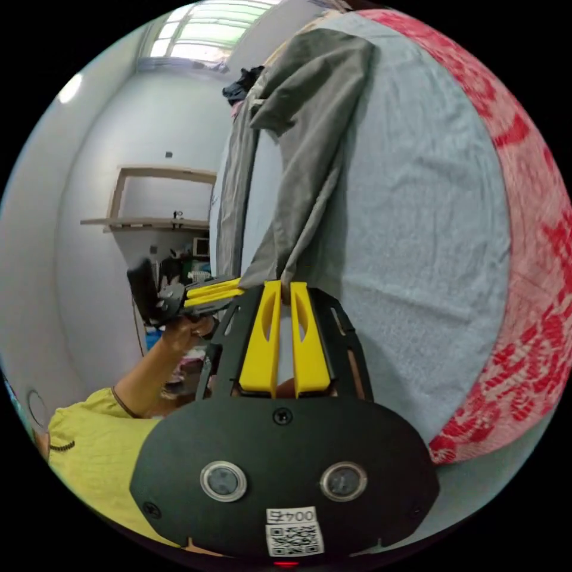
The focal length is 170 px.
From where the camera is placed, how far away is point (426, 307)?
149mm

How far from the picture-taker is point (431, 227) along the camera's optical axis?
0.446 ft

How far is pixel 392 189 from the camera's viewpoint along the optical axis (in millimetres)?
168

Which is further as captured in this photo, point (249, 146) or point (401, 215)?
point (249, 146)

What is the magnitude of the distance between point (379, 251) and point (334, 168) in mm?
169

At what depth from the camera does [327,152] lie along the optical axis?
225 mm

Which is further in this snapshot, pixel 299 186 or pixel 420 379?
pixel 299 186

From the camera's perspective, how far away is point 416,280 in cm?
15.8

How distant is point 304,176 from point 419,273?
0.24 m

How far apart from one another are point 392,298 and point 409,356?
7.6cm

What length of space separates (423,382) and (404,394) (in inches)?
1.28

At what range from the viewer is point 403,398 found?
16.1 centimetres

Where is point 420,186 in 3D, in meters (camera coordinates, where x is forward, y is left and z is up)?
(0.136, -0.157, 0.124)

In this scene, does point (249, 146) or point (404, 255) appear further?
point (249, 146)

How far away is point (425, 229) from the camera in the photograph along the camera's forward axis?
0.14 metres

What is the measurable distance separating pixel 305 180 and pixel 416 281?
0.23 meters

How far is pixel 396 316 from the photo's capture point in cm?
18.0

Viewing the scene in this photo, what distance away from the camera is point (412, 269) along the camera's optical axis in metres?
0.16

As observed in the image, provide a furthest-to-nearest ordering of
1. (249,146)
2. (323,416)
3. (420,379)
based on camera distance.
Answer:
(249,146)
(420,379)
(323,416)

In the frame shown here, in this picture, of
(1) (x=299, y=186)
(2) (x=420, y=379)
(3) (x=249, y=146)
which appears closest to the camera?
(2) (x=420, y=379)

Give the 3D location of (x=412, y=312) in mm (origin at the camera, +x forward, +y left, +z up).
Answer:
(164, -146, -25)

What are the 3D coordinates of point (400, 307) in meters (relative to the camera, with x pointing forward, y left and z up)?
(0.177, -0.137, -0.020)

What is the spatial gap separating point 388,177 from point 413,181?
3.7 cm
